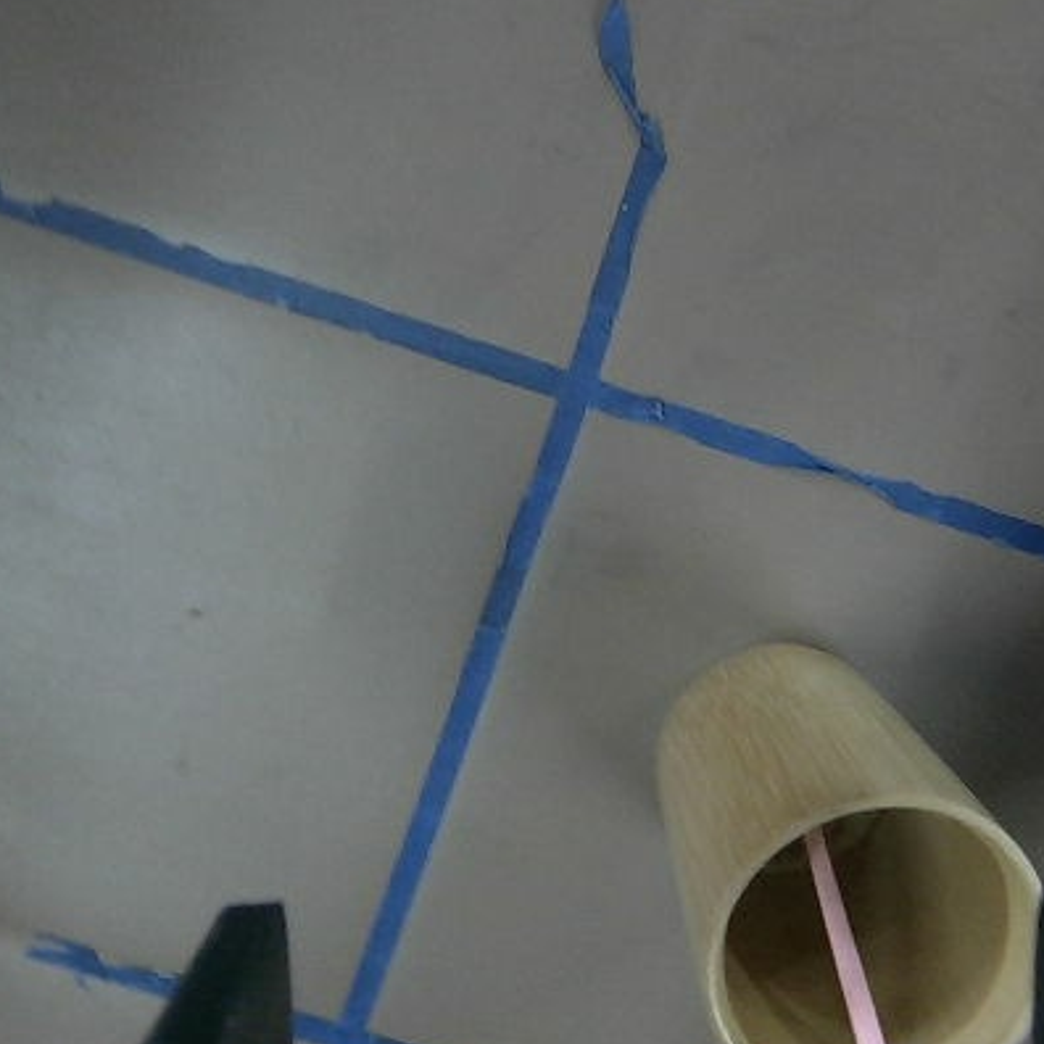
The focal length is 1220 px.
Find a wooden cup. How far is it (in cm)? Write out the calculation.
Position in the image: (779, 747)
Edges: (687, 911), (1011, 839)
Size in pixels = sqrt((1011 - 687)^2 + (911 - 839)^2) = 332 px
True size: about 7.9 cm
Depth = focal length * true size / size in pixels = 1220 * 7.9 / 332 = 29.0 cm
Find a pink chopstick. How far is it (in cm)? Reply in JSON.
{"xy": [866, 1024], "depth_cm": 29.9}
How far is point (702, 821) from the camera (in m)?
0.32
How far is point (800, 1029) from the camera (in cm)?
31.5
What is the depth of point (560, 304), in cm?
38.4
